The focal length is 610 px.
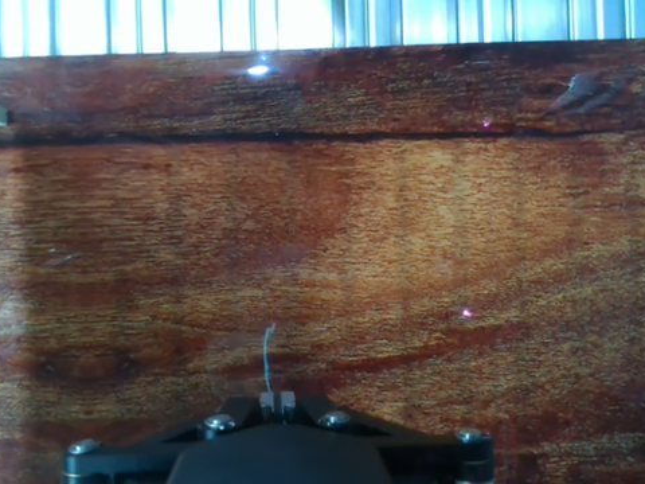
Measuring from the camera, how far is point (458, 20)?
422 millimetres

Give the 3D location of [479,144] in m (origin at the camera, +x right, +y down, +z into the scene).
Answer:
(0.107, -0.067, 0.423)

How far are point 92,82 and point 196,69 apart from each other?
72 millimetres

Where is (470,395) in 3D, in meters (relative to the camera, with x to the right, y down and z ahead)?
(0.101, 0.105, 0.424)

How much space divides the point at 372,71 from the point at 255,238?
0.140m

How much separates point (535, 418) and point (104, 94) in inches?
14.54

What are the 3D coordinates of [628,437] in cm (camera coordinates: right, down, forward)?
(20.8, 13.4, 43.0)

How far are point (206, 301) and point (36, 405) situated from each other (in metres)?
0.135

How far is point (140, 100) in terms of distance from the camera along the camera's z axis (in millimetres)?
410

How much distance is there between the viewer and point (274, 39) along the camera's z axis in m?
0.416

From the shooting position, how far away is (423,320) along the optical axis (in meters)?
0.422

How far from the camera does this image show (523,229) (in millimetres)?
425

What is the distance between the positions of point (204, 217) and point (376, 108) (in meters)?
0.140

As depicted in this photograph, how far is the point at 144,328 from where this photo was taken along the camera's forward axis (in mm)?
412

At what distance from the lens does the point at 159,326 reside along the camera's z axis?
412 mm

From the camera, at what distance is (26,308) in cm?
40.7

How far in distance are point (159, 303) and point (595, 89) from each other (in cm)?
33.3

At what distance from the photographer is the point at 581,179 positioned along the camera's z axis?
0.427m
